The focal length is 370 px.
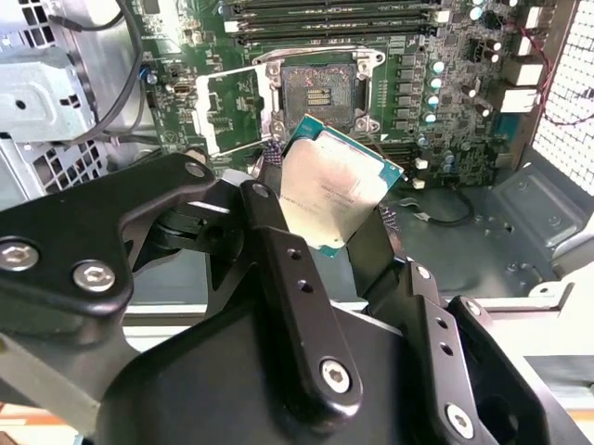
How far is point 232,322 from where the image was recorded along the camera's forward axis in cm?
7.0

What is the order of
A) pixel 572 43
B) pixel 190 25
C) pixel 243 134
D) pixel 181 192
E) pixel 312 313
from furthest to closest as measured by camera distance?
1. pixel 243 134
2. pixel 190 25
3. pixel 572 43
4. pixel 181 192
5. pixel 312 313

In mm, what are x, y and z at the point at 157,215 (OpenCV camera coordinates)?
(-33, -1, 89)

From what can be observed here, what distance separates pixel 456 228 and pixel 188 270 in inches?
8.42

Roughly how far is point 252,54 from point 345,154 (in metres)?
0.186

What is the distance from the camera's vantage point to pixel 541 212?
9.70 inches

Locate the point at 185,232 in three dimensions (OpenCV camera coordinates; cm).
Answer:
(-3.0, 0.3, 10.2)

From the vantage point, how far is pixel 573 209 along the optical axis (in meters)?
0.231

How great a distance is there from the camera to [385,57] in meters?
0.283

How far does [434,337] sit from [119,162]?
35.4cm

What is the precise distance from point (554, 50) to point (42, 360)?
1.055 ft

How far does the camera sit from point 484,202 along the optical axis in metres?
0.306

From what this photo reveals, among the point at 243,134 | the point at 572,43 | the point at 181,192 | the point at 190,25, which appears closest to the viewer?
the point at 181,192

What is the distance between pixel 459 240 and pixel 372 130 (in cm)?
11.6

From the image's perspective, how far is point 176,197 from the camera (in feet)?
0.302

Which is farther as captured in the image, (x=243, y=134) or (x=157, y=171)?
(x=243, y=134)

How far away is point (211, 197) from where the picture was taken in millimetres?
105

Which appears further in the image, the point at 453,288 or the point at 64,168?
the point at 64,168

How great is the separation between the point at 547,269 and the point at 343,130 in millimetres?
181

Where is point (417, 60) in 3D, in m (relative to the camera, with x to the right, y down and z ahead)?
(0.094, -0.124, 0.283)

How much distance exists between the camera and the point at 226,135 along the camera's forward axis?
324 millimetres

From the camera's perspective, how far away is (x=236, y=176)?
0.123 metres

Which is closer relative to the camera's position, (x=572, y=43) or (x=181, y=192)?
(x=181, y=192)
